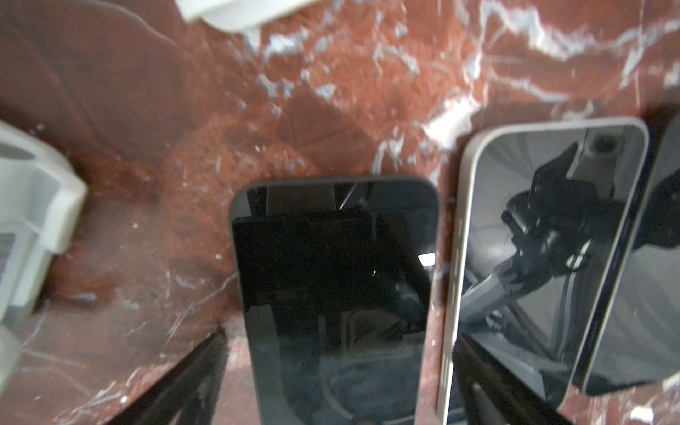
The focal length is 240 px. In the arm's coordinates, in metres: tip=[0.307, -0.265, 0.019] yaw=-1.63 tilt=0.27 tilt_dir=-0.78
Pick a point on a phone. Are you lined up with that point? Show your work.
Phone: pixel (330, 287)
Going straight down, the gripper lands at: (337, 341)
Offset right in the picture ≈ -0.002 m
Offset up in the picture ≈ 0.024 m
Picture right, in the arm's axes = (cos(yaw), sin(yaw)) = (cos(-1.63), sin(-1.63)) = (-0.059, -0.998)
Picture up, in the arm's axes = (-sin(yaw), cos(yaw)) = (0.998, -0.059)
Move = offset right · picture right + offset up · picture up = -0.002 · (-0.059, -0.998) + 0.024 · (0.998, -0.059) = (0.024, 0.001) m
New position = tip + move = (0.307, -0.265) + (0.024, 0.001) = (0.331, -0.264) m
Distance to move = √(0.024² + 0.001²) = 0.024 m
Lined up (within 0.02 m)? 0.024 ≥ 0.02, so no
